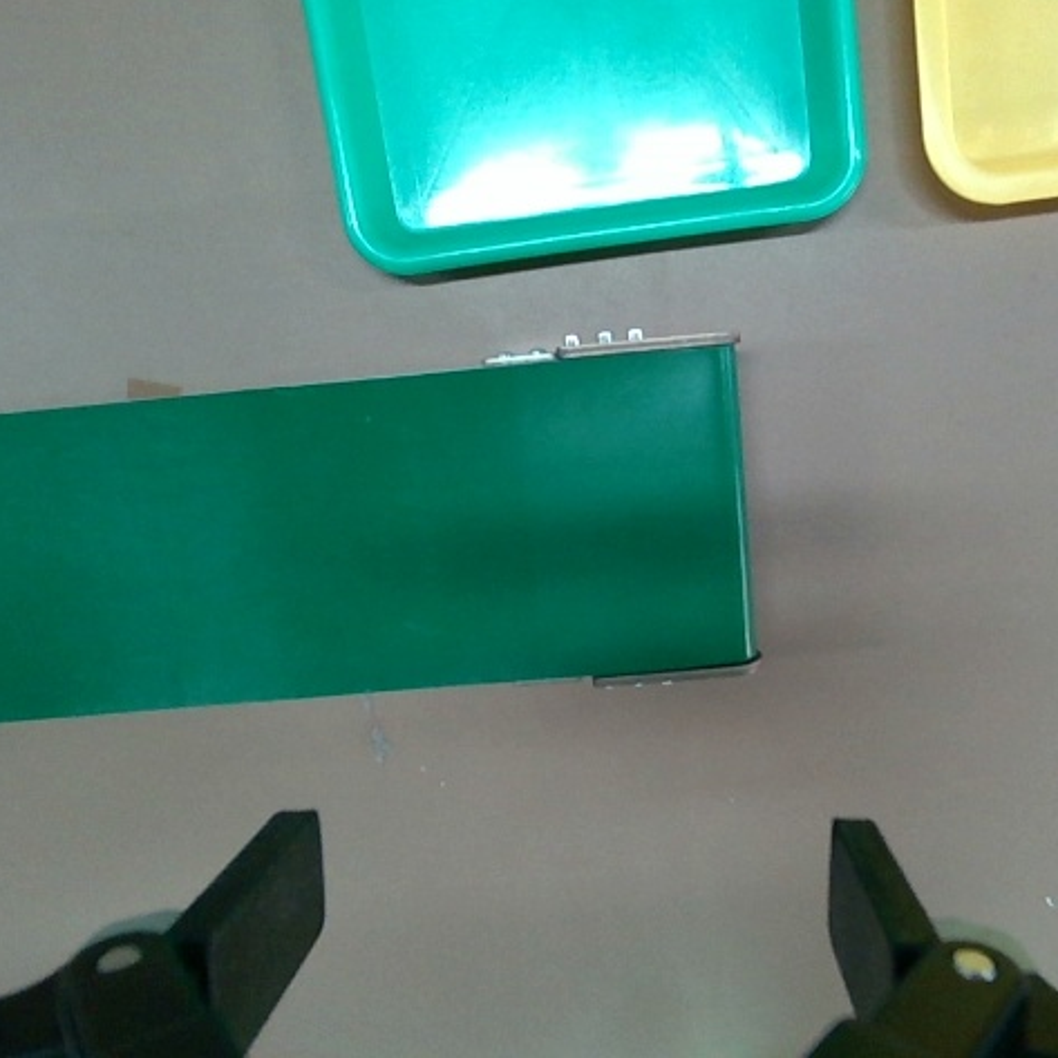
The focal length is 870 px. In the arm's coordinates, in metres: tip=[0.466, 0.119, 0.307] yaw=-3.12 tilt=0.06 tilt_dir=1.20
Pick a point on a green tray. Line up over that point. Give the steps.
Green tray: pixel (513, 119)
Where the gripper would land: (624, 564)
Offset right in the picture ≈ -0.054 m
Offset up in the picture ≈ 0.213 m
Picture right, in the arm's axes = (cos(yaw), sin(yaw)) = (cos(-3.12), sin(-3.12)) = (-1.000, -0.022)
Picture up, in the arm's axes = (-sin(yaw), cos(yaw)) = (0.022, -1.000)
Move = offset right * picture right + offset up * picture up = -0.054 * (-1.000, -0.022) + 0.213 * (0.022, -1.000) = (0.059, -0.212) m
Goal = tip + move = (0.466, 0.119) + (0.059, -0.212) = (0.525, -0.093) m
Length of the move = sqrt(0.059^2 + (-0.212)^2) = 0.220 m
Lined up before moving (within 0.02 m)? 0.220 >= 0.02, so no
